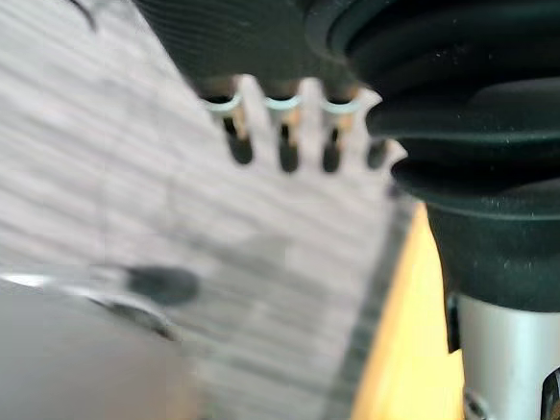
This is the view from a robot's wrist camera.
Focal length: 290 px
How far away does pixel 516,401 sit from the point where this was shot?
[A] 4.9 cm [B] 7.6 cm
B
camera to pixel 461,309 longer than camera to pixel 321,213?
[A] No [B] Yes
A
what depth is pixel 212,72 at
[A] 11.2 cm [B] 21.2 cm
A
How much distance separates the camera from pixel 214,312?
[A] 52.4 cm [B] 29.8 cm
A
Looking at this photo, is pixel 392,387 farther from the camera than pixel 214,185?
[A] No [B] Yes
A
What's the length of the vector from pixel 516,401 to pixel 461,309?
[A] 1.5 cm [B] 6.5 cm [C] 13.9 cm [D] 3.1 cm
D
